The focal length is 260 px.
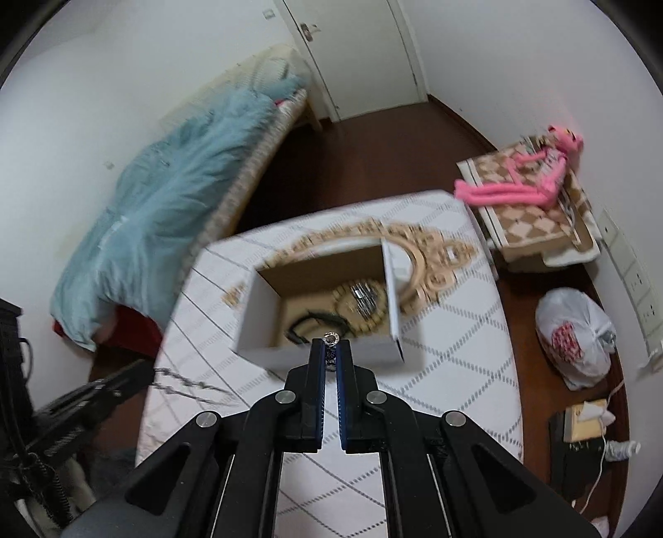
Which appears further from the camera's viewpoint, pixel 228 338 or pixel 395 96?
pixel 395 96

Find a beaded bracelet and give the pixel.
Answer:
(365, 304)

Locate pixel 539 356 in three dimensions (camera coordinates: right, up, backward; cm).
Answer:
(60.1, -21.4, -52.4)

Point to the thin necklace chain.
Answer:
(186,380)

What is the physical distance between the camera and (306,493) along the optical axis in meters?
0.208

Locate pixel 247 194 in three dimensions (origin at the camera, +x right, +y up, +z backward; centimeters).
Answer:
(-28.9, 30.6, -83.2)

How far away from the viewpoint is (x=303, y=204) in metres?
1.366

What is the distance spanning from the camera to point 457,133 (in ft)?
4.382

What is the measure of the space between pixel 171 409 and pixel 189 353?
107mm

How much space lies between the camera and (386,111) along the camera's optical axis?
191.3 cm

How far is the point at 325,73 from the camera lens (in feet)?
5.522

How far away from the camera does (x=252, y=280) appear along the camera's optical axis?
32.8 cm

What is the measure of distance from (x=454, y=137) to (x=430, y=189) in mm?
635

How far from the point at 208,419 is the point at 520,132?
1228 millimetres

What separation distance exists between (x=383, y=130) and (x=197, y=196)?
1584 mm

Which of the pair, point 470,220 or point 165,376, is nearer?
point 470,220

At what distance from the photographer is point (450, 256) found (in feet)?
1.055

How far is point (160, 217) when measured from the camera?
1.655ft

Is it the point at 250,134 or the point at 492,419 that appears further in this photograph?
the point at 250,134
